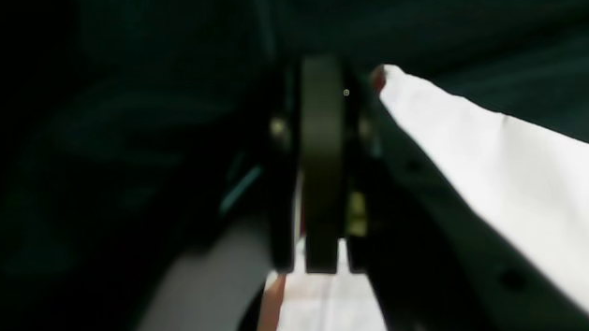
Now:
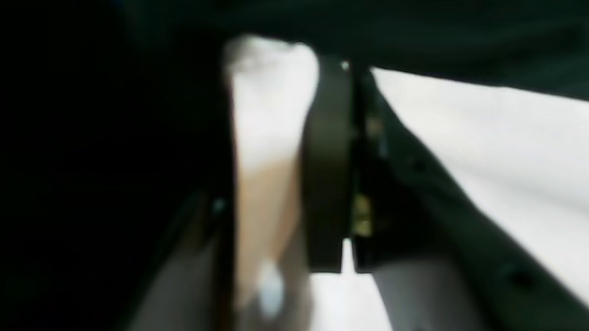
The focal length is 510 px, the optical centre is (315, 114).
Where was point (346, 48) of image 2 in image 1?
[428, 10]
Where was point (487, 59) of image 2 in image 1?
[557, 21]
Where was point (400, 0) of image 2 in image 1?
out of view
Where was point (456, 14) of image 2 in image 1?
out of view
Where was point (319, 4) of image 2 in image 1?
out of view
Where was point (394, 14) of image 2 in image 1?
out of view
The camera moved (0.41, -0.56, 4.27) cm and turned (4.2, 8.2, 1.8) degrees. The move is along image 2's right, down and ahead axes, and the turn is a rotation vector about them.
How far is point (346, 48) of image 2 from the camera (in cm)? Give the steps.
In image 1: (428, 10)
Lens distortion: small
Corrected for the turn = (428, 10) rotated by (-4.2, -8.2, -1.8) degrees = (350, 48)
Shift in x = 350 - 346 = 4 px, too small to triangulate
Depth ≈ 23.1 cm
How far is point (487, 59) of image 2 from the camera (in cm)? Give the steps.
In image 1: (557, 21)
Lens distortion: small
Corrected for the turn = (557, 21) rotated by (-4.2, -8.2, -1.8) degrees = (468, 57)
Shift in x = 468 - 487 = -19 px
Pixels from centre = 468 - 315 = 153 px
Depth = (focal length · move right - pixels from centre · move ahead) / shift = (510 · 0.41 - 153 · 4.27) / (-19) = (209.1 - 653.31) / (-19) = -444.21 / (-19) = 23.4 cm
